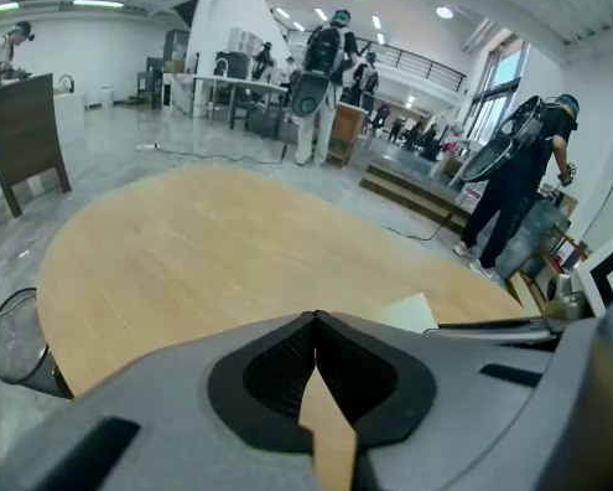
What is the range offset of point (176,75) behind point (424,275)? Tell me briefly.
Approximately 180 centimetres.
How long would a straight line from point (176,75) to point (424,275) be? Tell me briefly.
Roughly 433 centimetres.
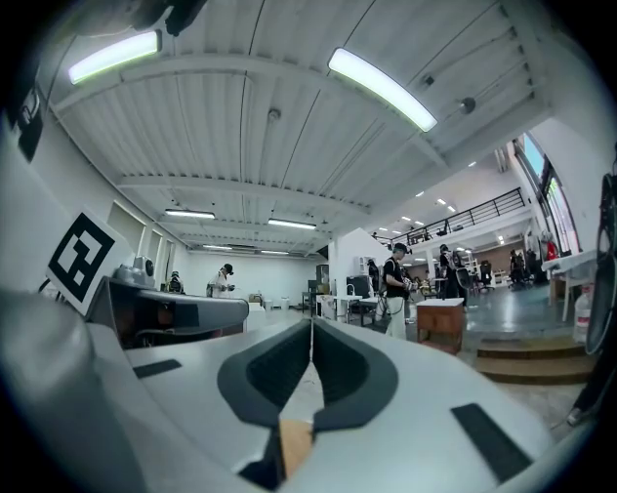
What is the range offset of point (220,153) behind point (195,132)? Tell me briefly.
Approximately 41 centimetres.
How long would a straight line from point (220,153) to the wooden cabinet @ (440,324) be? Tell me briefly.
Roughly 379 centimetres.
